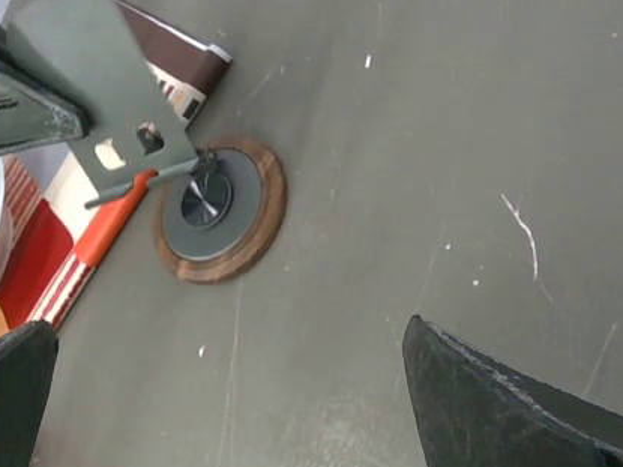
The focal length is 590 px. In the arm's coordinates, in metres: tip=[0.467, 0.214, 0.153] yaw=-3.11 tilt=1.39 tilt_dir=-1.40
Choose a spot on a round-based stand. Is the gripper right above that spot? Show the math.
Round-based stand: at (219, 218)
Where the gripper would land: (431, 418)
Offset right in the image ≈ -0.106 m
Offset up in the image ≈ 0.127 m
Image right, in the arm's axes = (cos(yaw), sin(yaw)) = (cos(-3.11), sin(-3.11)) = (-1.000, -0.032)
Image up, in the arm's axes = (-sin(yaw), cos(yaw)) = (0.032, -1.000)
Move = offset right × image right + offset up × image up = -0.106 × (-1.000, -0.032) + 0.127 × (0.032, -1.000) = (0.110, -0.124) m
Target = tip + move = (0.467, 0.214) + (0.110, -0.124) = (0.577, 0.090) m
Distance to move = √(0.110² + (-0.124)²) = 0.166 m
Lined up (within 0.02 m)? 0.166 ≥ 0.02, so no
